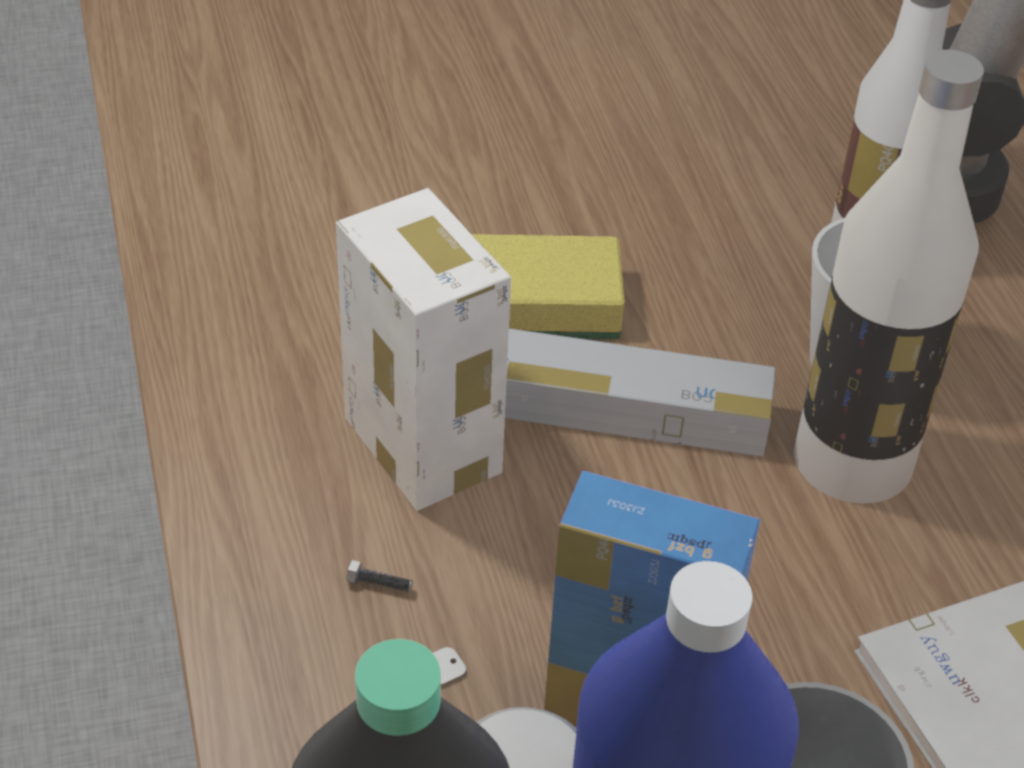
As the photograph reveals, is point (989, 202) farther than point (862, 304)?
Yes

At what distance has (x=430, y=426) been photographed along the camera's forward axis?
3.373 feet

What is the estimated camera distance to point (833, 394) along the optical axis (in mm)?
1043

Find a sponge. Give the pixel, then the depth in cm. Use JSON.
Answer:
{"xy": [562, 283], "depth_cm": 117.5}

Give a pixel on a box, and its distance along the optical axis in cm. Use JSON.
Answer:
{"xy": [423, 345], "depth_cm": 97.8}

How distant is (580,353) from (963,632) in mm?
296

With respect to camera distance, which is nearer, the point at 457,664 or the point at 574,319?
the point at 457,664

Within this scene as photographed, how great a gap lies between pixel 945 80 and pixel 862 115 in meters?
0.271

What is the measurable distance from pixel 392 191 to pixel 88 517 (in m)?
1.012

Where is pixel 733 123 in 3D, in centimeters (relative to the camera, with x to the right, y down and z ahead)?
(17.3, -20.3, 136.6)

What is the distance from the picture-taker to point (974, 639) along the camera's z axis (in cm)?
100.4

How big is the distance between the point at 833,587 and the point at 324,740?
47.2 centimetres

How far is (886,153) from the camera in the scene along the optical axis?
116.7cm

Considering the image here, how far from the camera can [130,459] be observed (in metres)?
2.224

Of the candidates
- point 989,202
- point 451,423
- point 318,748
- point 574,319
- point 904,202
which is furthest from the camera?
point 989,202

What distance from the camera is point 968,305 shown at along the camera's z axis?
1.226 meters

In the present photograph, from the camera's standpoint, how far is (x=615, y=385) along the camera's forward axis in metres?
1.107

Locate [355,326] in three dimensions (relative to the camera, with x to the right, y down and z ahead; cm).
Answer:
(-9.4, -3.4, 104.7)

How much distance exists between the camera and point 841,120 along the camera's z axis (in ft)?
4.507
